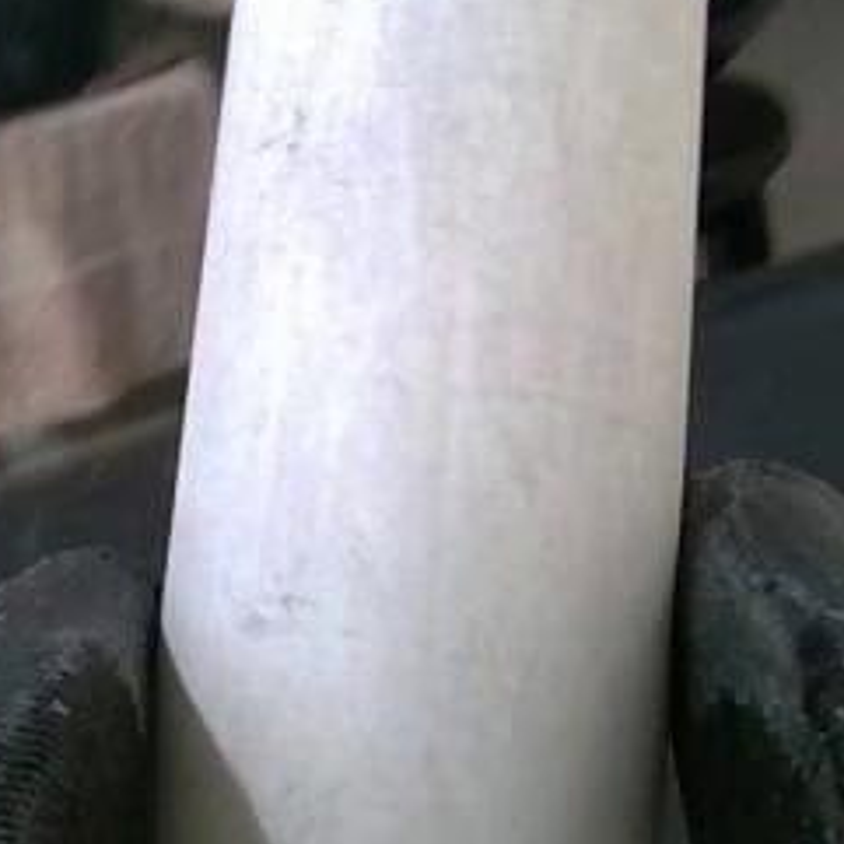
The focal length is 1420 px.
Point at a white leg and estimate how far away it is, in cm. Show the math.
Position in the image: (422, 548)
Opposite edges: (190, 411), (679, 437)
Apparent size = √((679 − 190)² + (437 − 411)²) = 490 px
True size ≈ 3.0 cm
Distance from the camera = focal length × true size / apparent size = 1420 × 3.0 / 490 = 8.7 cm
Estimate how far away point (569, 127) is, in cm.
8.3
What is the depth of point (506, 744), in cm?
7.9
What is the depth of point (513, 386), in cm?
8.1
